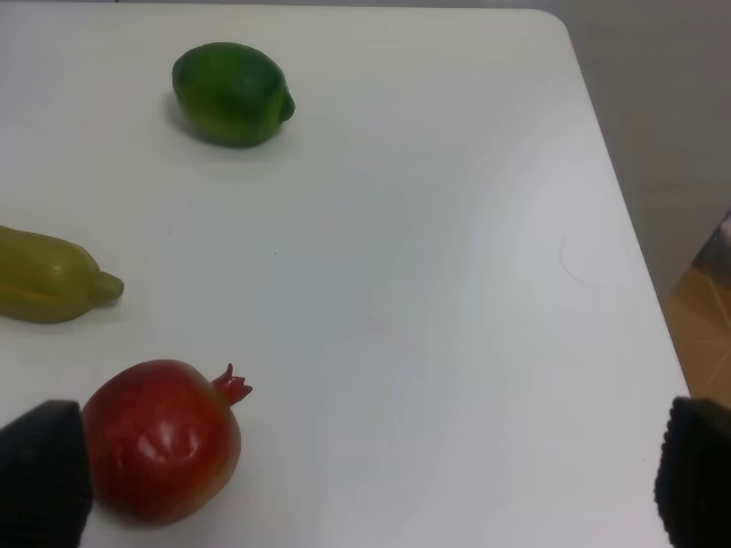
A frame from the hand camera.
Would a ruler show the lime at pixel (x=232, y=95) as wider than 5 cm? Yes
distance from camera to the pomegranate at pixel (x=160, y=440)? 30.7 cm
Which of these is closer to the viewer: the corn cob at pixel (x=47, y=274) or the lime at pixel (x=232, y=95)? The corn cob
